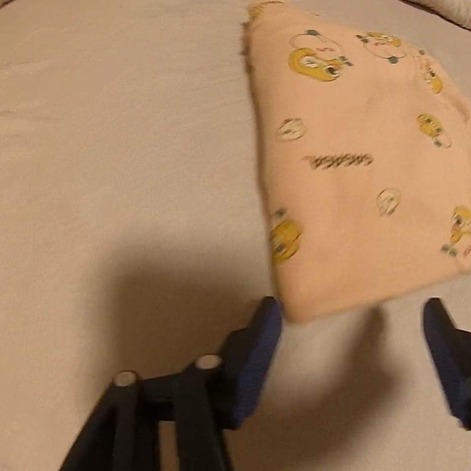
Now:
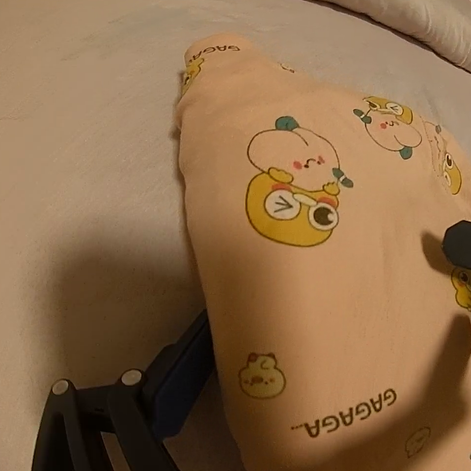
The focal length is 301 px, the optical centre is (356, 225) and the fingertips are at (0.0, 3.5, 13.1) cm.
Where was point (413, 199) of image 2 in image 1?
[397, 86]
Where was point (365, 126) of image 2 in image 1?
[363, 43]
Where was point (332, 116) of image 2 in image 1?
[341, 35]
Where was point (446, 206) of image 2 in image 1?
[426, 97]
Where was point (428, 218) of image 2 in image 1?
[407, 100]
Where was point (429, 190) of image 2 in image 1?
[410, 85]
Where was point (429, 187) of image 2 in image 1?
[411, 83]
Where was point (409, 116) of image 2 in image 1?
[398, 42]
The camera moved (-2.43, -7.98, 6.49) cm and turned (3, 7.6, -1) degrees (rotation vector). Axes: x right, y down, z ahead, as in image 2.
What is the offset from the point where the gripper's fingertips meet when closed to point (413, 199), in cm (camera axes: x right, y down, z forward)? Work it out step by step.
Same point in image 1: (397, 86)
Lens distortion: too large to triangulate
Depth ≈ 14.1 cm
Right of the camera = (x − centre x) × depth ÷ focal length = (413 − 356) × 14.1 ÷ 301 = 2.7 cm
Down from the camera = (y − centre y) × depth ÷ focal length = (199 − 225) × 14.1 ÷ 301 = -1.2 cm
Offset = (right, down, depth) − fingertips = (2.7, -1.2, 14.1) − (0.0, 3.5, 13.1) = (2.7, -4.7, 1.0) cm
Between the fingers? no
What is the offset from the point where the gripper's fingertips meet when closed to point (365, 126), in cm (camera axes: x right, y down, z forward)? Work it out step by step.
Same point in image 1: (363, 43)
Lens distortion: too large to triangulate
Depth ≈ 14.2 cm
Right of the camera ≈ 0.5 cm
Down from the camera ≈ -4.9 cm
Offset = (right, down, depth) − fingertips = (0.5, -4.9, 14.2) − (0.0, 3.5, 13.1) = (0.5, -8.4, 1.1) cm
Between the fingers? no
